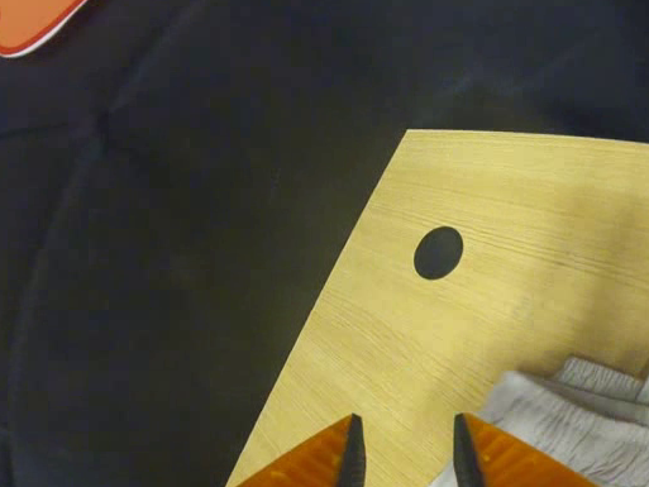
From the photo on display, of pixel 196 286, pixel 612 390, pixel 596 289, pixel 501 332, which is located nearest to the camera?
pixel 612 390

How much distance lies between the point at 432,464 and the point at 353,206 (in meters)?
0.302

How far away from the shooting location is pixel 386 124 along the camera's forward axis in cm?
42.5

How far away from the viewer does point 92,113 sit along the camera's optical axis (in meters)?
0.226

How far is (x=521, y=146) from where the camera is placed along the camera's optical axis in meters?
0.334

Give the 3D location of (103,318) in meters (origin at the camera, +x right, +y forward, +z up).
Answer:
(-0.173, 0.276, -0.063)

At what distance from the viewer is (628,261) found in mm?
217

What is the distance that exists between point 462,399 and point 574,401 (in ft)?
0.311

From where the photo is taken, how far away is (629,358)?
191 millimetres

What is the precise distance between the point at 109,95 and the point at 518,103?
478mm

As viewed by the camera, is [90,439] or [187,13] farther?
[90,439]

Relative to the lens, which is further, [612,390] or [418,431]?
[418,431]

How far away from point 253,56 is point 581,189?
283 mm

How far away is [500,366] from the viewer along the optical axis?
0.263m

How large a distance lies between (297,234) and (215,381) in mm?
181

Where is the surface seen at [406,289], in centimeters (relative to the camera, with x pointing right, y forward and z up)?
(7.6, 36.9, -4.8)

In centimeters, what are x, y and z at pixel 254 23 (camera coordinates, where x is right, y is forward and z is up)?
(-6.2, 27.2, 19.3)

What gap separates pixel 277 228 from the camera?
1.191ft

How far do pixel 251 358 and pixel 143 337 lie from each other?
122mm

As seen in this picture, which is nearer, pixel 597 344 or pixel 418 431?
pixel 597 344

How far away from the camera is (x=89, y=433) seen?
28.6cm

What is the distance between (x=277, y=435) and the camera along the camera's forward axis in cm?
41.7

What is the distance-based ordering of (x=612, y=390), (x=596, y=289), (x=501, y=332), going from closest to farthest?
1. (x=612, y=390)
2. (x=596, y=289)
3. (x=501, y=332)
